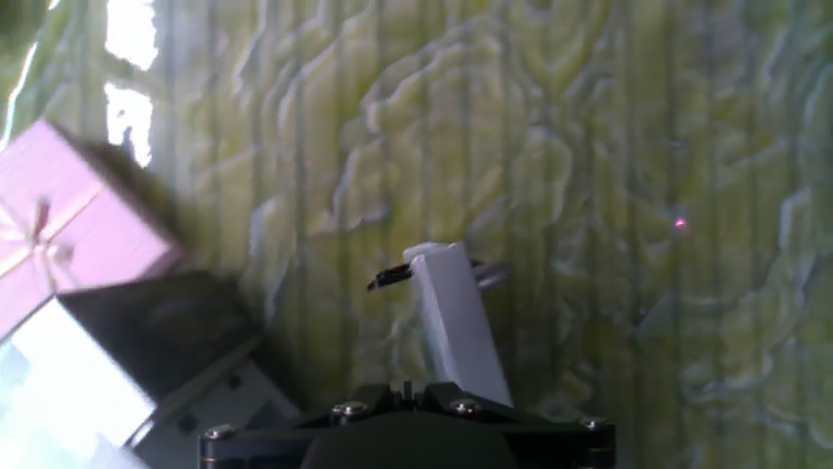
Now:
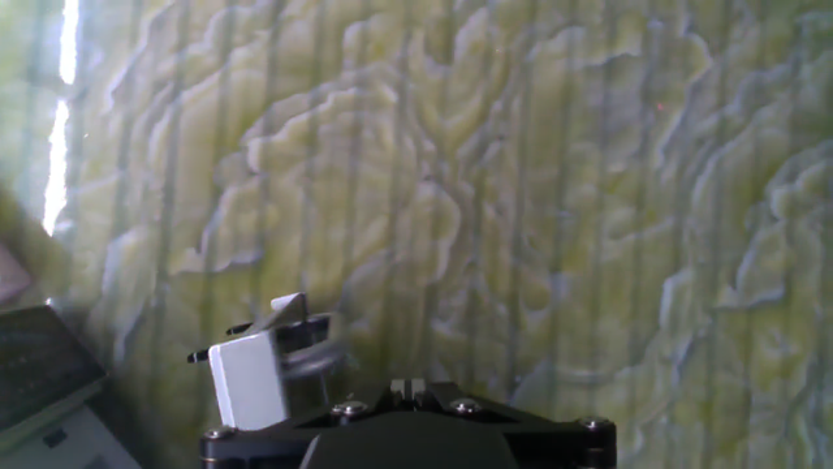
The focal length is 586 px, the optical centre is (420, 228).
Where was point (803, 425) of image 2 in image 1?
out of view
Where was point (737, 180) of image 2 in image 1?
out of view
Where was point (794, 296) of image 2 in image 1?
out of view
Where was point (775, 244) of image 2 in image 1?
out of view
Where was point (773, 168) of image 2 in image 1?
out of view
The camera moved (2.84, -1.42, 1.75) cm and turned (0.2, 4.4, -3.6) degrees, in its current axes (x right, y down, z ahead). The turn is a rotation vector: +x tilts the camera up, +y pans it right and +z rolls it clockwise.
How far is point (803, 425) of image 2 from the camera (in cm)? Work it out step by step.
Same point in image 1: out of view, so can't triangulate
Depth ≈ 58.9 cm
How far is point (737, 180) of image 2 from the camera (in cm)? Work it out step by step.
Same point in image 1: out of view, so can't triangulate
Depth ≈ 58.8 cm
